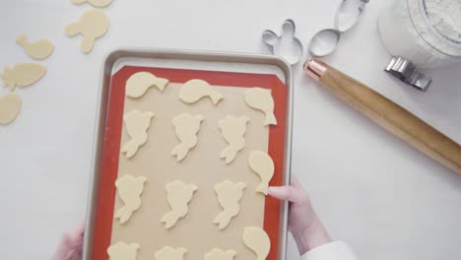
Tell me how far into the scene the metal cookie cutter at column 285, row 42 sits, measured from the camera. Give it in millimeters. About 1129 millimeters.
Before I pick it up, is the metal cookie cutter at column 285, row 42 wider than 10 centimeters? nope
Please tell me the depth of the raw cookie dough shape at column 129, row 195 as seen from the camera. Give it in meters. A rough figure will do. That's 0.96 meters.
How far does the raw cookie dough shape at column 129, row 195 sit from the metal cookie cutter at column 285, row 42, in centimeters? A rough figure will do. Estimated: 41 centimeters.
